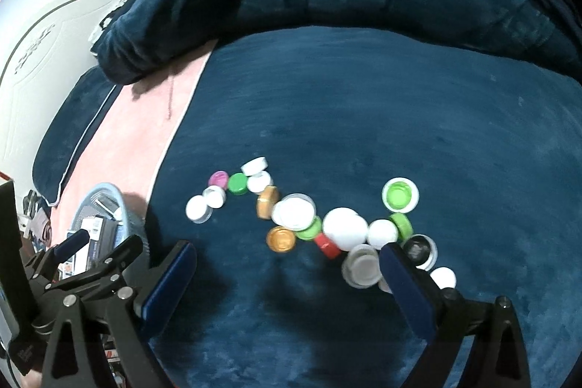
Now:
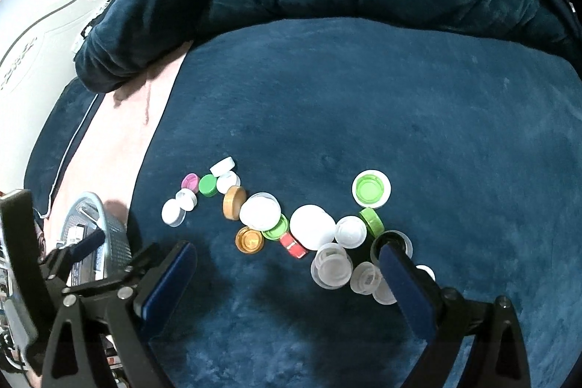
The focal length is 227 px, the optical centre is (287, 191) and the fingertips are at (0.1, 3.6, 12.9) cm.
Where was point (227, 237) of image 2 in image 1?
[257, 236]
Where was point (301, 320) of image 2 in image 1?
[329, 318]
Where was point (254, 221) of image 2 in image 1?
[288, 221]
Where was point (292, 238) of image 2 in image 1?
[326, 238]
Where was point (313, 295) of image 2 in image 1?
[341, 294]
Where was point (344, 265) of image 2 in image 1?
[375, 266]
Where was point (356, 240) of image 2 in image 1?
[386, 242]
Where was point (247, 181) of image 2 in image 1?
[279, 182]
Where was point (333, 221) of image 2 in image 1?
[365, 223]
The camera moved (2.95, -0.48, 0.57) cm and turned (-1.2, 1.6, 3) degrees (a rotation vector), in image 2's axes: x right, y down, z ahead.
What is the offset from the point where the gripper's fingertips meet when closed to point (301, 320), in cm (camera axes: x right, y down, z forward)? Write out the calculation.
In image 1: (329, 318)
Lens distortion: too large to triangulate
Estimated depth ≈ 19.5 cm
Right of the camera ≈ 1.4 cm
Down from the camera ≈ 12.6 cm
Offset = (right, down, depth) - fingertips = (1.4, 12.6, 19.5) - (0.1, 3.6, 12.9) = (1.3, 9.0, 6.6) cm
Is that point where the fingertips would close? no
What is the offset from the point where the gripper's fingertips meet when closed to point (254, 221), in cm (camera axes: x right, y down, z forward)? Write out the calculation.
In image 1: (288, 221)
Lens distortion: small
With the camera's turn undone = (288, 221) rotated by (1.2, -1.6, -3) degrees = (283, 216)
Disparity in x = 283 - 254 = 29 px
Pixels from centre = 283 - 287 = -4 px
Depth = (focal length * move right - pixels from centre * move ahead) / disparity = (227 * 2.95 - (-4) * 0.57) / 29 = (669.65 - (-2.28)) / 29 = 671.93 / 29 = 23.2 cm
Right of the camera = (x - centre x) * depth / focal length = (254 - 287) * 23.2 / 227 = -3.4 cm
Down from the camera = (y - centre y) * depth / focal length = (221 - 191) * 23.2 / 227 = 3.1 cm
Offset = (right, down, depth) - fingertips = (-3.4, 3.1, 23.2) - (0.1, 3.6, 12.9) = (-3.5, -0.5, 10.3) cm
Is that point where the fingertips would close? no
